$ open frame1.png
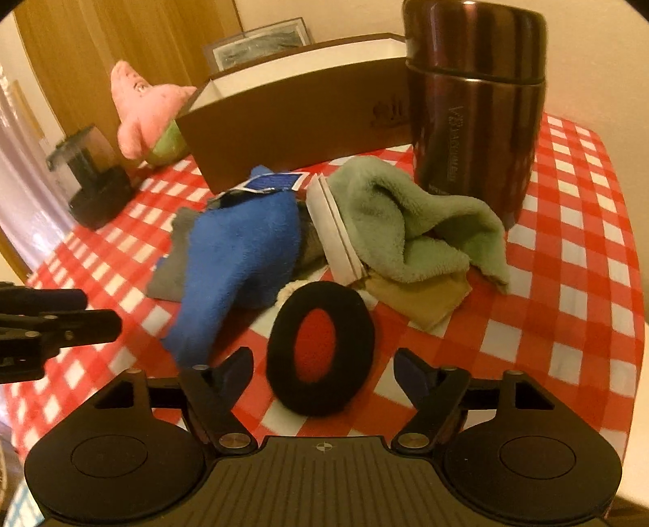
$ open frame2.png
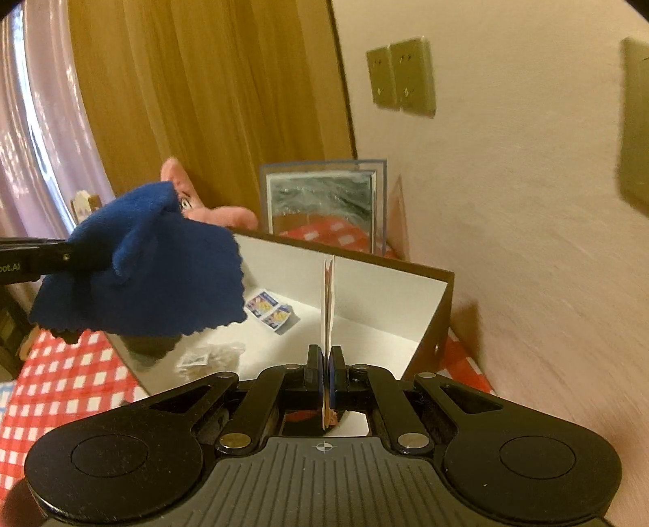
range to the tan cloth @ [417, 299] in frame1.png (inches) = 8.0
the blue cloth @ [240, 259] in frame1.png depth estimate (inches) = 8.2
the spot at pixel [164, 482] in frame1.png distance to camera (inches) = 1.5
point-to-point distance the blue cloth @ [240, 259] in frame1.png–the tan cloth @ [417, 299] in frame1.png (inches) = 5.0
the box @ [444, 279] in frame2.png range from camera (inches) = 10.5
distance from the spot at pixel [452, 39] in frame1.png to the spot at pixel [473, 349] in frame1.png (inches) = 7.9
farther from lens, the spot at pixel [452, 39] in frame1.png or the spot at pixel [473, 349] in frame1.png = spot at pixel [473, 349] in frame1.png
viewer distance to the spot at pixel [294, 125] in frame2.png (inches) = 20.9
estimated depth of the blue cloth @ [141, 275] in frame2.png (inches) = 7.7
